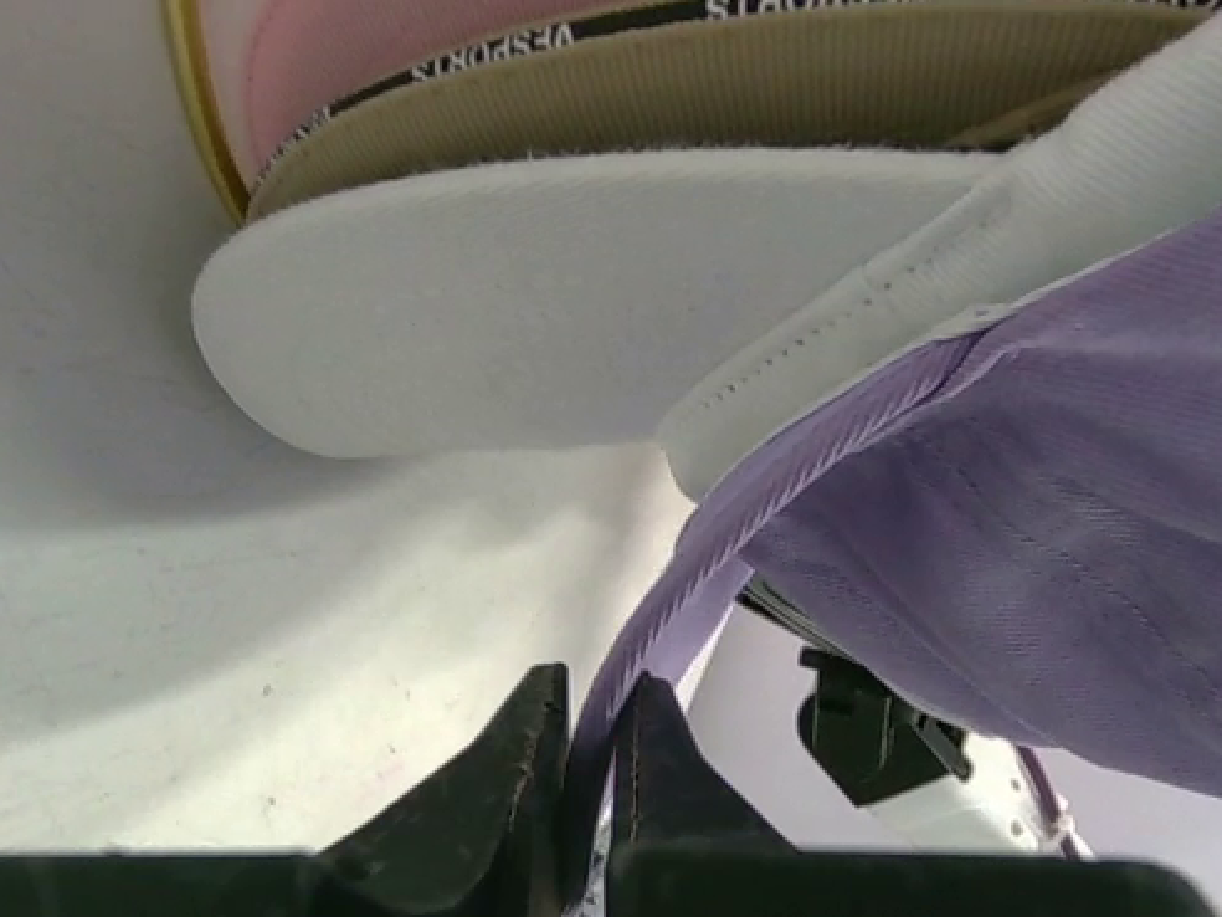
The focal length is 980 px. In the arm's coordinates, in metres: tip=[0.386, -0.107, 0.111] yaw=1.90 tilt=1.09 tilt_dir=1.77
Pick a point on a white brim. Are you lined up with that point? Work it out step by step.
White brim: pixel (530, 316)
Going straight down, the gripper lands at: (125, 463)
Gap right in the picture ≈ 0.026 m
Gap up in the picture ≈ 0.043 m
Picture right, in the arm's axes = (cos(yaw), sin(yaw)) = (cos(1.90), sin(1.90)) = (-0.323, 0.946)
Picture up, in the arm's axes = (-sin(yaw), cos(yaw)) = (-0.946, -0.323)
Move = gap right × picture right + gap up × picture up = 0.026 × (-0.323, 0.946) + 0.043 × (-0.946, -0.323) = (-0.049, 0.011) m
Goal = tip + move = (0.386, -0.107) + (-0.049, 0.011) = (0.337, -0.096) m
Length of the move = √((-0.049)² + 0.011²) = 0.050 m
Lined up (within 0.02 m)? 0.050 ≥ 0.02, so no
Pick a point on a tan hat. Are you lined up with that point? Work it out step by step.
Tan hat: pixel (753, 93)
Going straight down, the gripper lands at: (125, 463)
Gap right in the picture ≈ 0.039 m
Gap up in the picture ≈ 0.075 m
Picture right, in the arm's axes = (cos(yaw), sin(yaw)) = (cos(1.90), sin(1.90)) = (-0.323, 0.946)
Picture up, in the arm's axes = (-sin(yaw), cos(yaw)) = (-0.946, -0.323)
Move = gap right × picture right + gap up × picture up = 0.039 × (-0.323, 0.946) + 0.075 × (-0.946, -0.323) = (-0.084, 0.013) m
Goal = tip + move = (0.386, -0.107) + (-0.084, 0.013) = (0.302, -0.094) m
Length of the move = √((-0.084)² + 0.013²) = 0.085 m
Lined up (within 0.02 m)? 0.085 ≥ 0.02, so no
